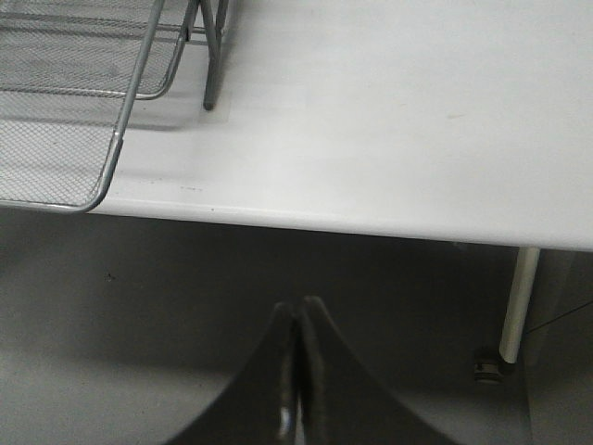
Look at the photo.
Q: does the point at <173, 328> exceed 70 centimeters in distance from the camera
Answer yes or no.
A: Yes.
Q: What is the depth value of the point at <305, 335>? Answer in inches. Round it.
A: Around 4 inches.
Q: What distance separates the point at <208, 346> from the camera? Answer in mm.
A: Around 1099 millimeters.
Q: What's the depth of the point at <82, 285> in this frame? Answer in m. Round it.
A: Around 1.18 meters.
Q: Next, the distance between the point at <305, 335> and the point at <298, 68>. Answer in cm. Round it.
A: Around 43 centimeters.
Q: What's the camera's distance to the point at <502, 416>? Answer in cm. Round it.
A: Around 100 centimeters.
